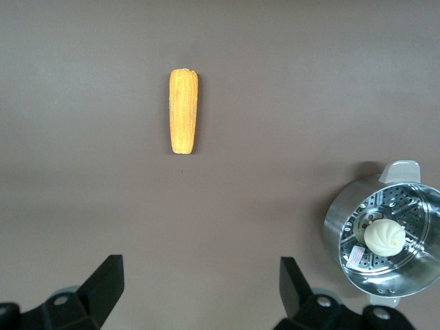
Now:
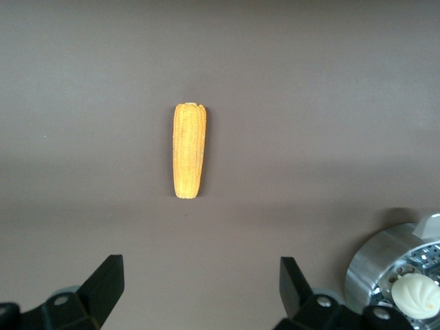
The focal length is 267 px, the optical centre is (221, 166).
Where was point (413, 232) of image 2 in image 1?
[379, 179]
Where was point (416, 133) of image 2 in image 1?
[383, 94]
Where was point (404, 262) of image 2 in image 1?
[375, 210]
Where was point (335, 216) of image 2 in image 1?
[313, 169]
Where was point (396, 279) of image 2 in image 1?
[367, 225]
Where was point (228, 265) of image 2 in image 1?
[221, 215]
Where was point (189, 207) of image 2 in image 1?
[185, 163]
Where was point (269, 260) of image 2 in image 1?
[256, 211]
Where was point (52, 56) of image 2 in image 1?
[60, 30]
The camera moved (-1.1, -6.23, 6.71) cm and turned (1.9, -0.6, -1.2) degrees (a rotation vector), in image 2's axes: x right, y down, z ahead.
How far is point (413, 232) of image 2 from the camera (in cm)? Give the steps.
In image 1: (379, 179)
Lens distortion: small
Without the rotation = (379, 179) rotated by (-1.9, 0.6, 1.2) degrees = (383, 191)
Shift in y = 191 - 232 = -41 px
Pixels from centre = 191 - 166 = 25 px
Depth = (focal length * move down - pixels from centre * move ahead) / shift = (267 * (-6.23) - 25 * 6.71) / (-41) = (-1663.41 - 167.75) / (-41) = -1831.16 / (-41) = 44.7 cm
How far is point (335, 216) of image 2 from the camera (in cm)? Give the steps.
In image 1: (313, 169)
Lens distortion: small
Without the rotation = (313, 169) rotated by (-1.9, 0.6, 1.2) degrees = (316, 180)
Shift in y = 180 - 216 = -36 px
Pixels from centre = 180 - 166 = 14 px
Depth = (focal length * move down - pixels from centre * move ahead) / shift = (267 * (-6.23) - 14 * 6.71) / (-36) = (-1663.41 - 93.94) / (-36) = -1757.35 / (-36) = 48.8 cm
